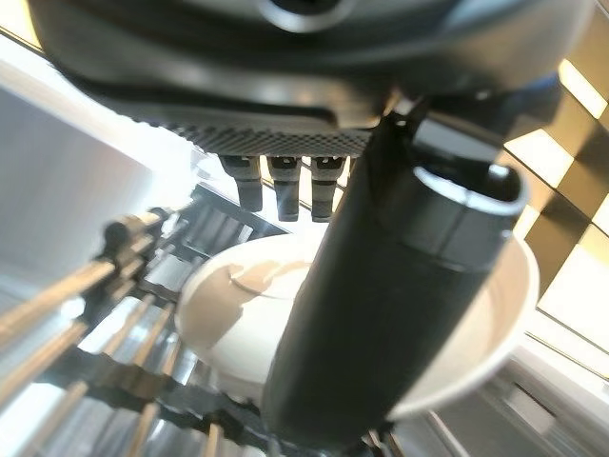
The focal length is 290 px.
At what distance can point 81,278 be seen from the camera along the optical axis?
0.456 ft

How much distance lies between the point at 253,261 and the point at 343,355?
0.208m

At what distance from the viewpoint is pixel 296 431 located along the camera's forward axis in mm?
91

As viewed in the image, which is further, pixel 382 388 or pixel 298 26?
pixel 382 388

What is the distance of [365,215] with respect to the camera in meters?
0.060

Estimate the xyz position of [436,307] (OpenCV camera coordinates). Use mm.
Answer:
(25, 14, 62)

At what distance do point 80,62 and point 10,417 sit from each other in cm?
13.6

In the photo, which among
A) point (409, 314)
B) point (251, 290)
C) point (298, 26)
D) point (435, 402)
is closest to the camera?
point (298, 26)

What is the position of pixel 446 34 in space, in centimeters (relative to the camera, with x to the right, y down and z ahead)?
(1.8, -2.8, 4.0)

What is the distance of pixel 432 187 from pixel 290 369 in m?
0.061

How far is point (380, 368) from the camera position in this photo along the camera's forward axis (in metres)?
0.072

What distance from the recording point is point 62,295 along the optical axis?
12.7 cm

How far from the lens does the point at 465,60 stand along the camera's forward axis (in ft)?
0.144

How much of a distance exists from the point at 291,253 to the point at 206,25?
0.808ft

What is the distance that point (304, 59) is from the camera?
0.042 metres

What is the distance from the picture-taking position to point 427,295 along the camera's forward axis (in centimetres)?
6.1

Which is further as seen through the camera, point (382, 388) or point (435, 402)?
point (435, 402)

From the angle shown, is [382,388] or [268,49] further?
[382,388]

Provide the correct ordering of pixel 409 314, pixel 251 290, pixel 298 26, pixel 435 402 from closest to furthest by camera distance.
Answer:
pixel 298 26
pixel 409 314
pixel 435 402
pixel 251 290

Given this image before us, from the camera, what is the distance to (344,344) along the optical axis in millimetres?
71

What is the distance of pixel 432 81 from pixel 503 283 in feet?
0.584

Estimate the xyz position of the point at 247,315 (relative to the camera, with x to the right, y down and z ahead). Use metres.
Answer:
(-0.054, 0.057, 0.222)
